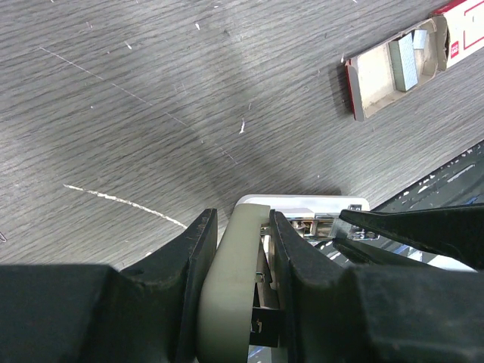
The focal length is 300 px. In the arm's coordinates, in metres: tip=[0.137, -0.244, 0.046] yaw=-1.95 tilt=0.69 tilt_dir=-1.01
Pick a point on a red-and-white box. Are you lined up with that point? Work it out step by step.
Red-and-white box: at (454, 26)
Going straight down, the gripper lands at: (212, 192)
Offset right in the picture ≈ 0.173 m
Offset up in the picture ≈ 0.100 m
Picture right, in the arm's axes = (cos(yaw), sin(yaw)) = (cos(-1.95), sin(-1.95)) = (-0.370, -0.929)
Picture up, in the arm's axes = (-sin(yaw), cos(yaw)) = (0.929, -0.370)
Move = offset right × picture right + offset up × picture up = 0.173 × (-0.370, -0.929) + 0.100 × (0.929, -0.370) = (0.029, -0.198) m
Target = tip + move = (0.137, -0.244) + (0.029, -0.198) = (0.166, -0.442) m
Length of the move = √(0.029² + (-0.198)²) = 0.200 m
Lined up (within 0.02 m)? 0.200 ≥ 0.02, so no
